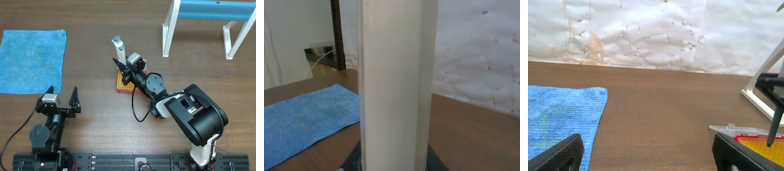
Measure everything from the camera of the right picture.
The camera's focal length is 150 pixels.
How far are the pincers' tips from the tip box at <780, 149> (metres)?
0.289 m
